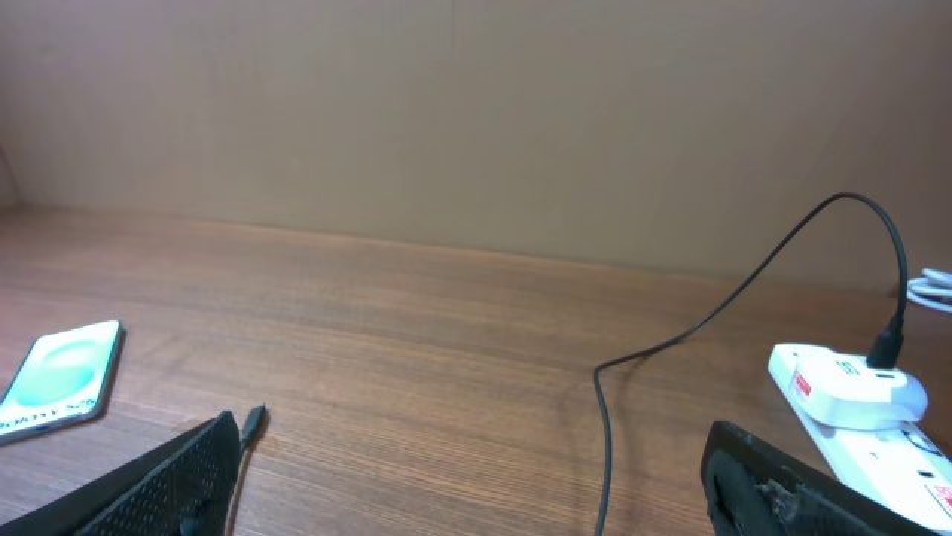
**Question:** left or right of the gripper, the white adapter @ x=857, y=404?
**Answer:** right

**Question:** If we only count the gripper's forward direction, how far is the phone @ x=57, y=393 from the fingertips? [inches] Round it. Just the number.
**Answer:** 9

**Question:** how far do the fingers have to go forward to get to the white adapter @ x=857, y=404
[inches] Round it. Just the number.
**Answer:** 7

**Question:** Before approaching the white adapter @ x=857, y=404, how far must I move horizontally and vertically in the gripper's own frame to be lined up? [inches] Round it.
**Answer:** 10 to the right / 5 down

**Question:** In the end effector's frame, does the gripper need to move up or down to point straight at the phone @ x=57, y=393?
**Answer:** down

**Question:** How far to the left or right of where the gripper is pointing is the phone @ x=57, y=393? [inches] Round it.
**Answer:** 13 to the left

